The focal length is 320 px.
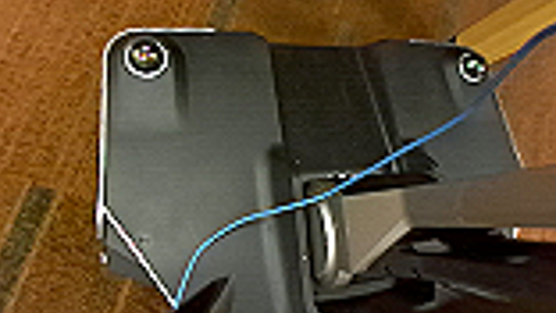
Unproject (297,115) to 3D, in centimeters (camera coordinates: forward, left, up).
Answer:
(48.0, -2.9, 6.1)

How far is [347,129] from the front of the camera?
19.67 inches

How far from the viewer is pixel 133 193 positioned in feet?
1.22

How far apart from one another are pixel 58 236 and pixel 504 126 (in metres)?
0.84

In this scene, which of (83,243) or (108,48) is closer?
(108,48)

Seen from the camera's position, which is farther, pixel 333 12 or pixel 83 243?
pixel 333 12

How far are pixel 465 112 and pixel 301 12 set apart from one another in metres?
0.48

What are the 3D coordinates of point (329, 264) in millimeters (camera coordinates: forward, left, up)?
(377, -60, -126)

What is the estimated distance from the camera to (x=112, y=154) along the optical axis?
376mm

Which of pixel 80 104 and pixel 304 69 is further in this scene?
pixel 80 104

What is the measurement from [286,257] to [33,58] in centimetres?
65.0

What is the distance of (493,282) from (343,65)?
40.3cm

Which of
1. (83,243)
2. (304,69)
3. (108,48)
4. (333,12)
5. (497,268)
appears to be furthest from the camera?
(333,12)

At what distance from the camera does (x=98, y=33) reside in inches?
26.95

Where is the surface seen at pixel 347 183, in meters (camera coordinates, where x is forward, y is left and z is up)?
(0.375, -0.080, -0.031)

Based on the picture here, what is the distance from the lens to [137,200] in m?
0.37

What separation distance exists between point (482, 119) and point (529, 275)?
42.5cm

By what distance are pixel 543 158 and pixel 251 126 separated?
1.00 meters

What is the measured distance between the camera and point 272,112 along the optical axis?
1.430 ft

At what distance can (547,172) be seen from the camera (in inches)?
8.21

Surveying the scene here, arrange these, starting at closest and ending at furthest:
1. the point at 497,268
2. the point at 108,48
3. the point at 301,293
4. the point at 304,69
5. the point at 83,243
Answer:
the point at 497,268 → the point at 301,293 → the point at 108,48 → the point at 304,69 → the point at 83,243

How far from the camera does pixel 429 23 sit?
939mm

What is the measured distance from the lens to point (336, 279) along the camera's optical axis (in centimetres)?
38.3
